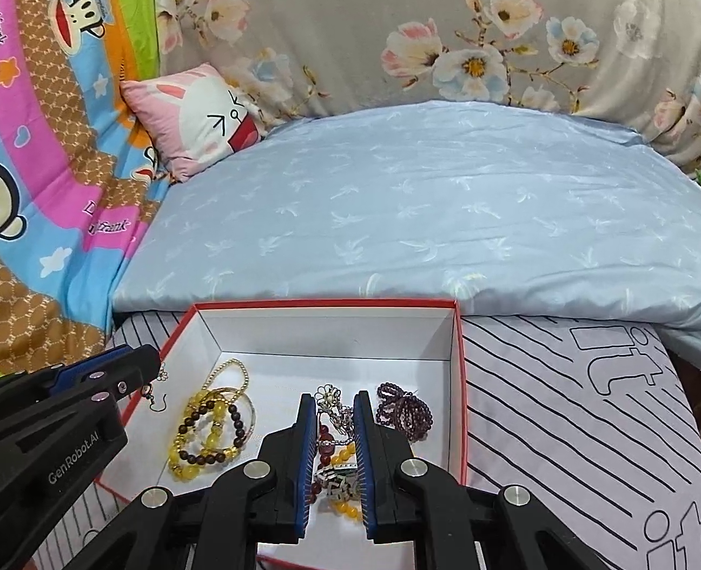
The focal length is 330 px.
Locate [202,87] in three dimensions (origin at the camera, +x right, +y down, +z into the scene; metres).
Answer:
(-0.405, -0.573, 0.764)

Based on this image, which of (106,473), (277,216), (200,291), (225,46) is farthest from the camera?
(225,46)

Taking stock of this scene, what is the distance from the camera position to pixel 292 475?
0.073 metres

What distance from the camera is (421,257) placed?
33.1 centimetres

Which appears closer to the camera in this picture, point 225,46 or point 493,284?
point 493,284

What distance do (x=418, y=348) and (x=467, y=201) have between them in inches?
9.79

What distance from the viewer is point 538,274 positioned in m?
0.286

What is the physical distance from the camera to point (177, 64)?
0.770m

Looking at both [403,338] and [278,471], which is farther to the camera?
[403,338]

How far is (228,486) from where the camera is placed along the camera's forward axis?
64mm

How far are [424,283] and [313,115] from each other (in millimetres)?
873

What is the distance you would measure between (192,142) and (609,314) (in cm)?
91.0

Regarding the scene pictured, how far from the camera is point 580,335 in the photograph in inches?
10.11

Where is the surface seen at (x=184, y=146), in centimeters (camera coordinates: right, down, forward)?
(-41.7, -36.8, 73.7)

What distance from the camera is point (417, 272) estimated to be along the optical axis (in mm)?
312

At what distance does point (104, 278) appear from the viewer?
0.399 meters

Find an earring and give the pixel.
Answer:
(149,392)

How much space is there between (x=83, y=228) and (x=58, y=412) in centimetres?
54.0
